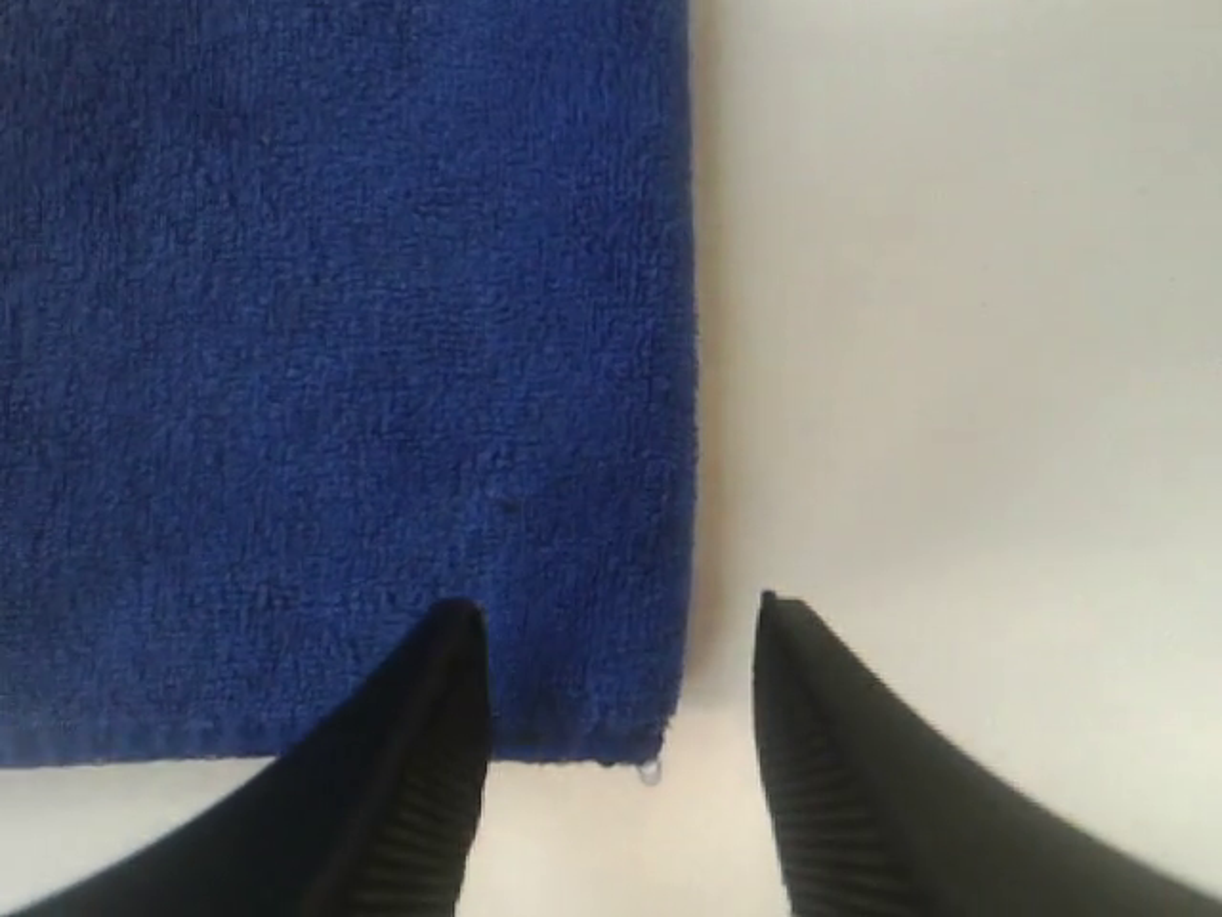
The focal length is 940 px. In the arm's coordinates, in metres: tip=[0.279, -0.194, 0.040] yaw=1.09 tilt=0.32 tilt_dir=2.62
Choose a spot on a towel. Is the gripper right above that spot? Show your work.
Towel: at (350, 325)
Spot straight below the gripper: (618, 644)
Offset right in the image ≈ -0.037 m
Offset up in the image ≈ 0.044 m
Image right, in the arm's axes = (cos(yaw), sin(yaw)) = (cos(1.09), sin(1.09)) = (0.462, 0.887)
Image up, in the arm's axes = (-sin(yaw), cos(yaw)) = (-0.887, 0.462)
Move = offset right · image right + offset up · image up = -0.037 · (0.462, 0.887) + 0.044 · (-0.887, 0.462) = (-0.056, -0.012) m
Target = tip + move = (0.279, -0.194) + (-0.056, -0.012) = (0.223, -0.206) m
Distance to move = √((-0.056)² + (-0.012)²) = 0.057 m
Lined up (within 0.02 m)? 0.057 ≥ 0.02, so no
